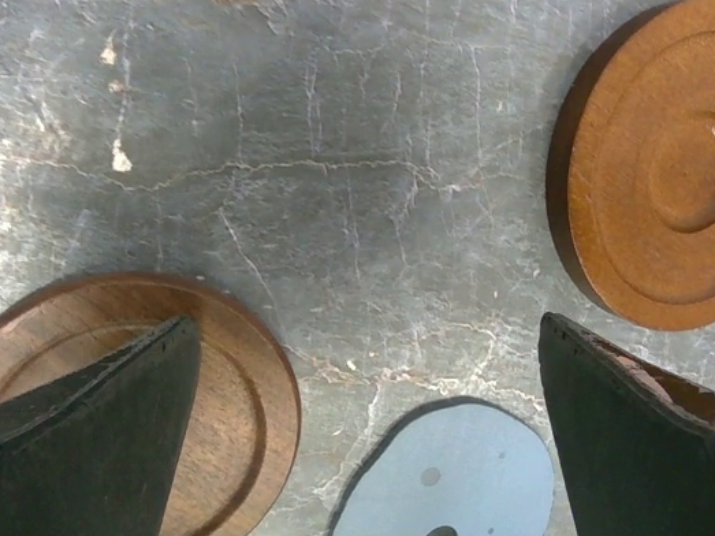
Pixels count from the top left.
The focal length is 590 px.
Q: In terms of distance from the camera, does point 163,152 exceed point 558,190?
A: No.
Q: In terms of distance from the camera, does point 334,67 exceed point 708,480?
A: Yes.
Q: In terms of distance from the camera, does point 486,405 exceed point 105,168?
A: Yes.
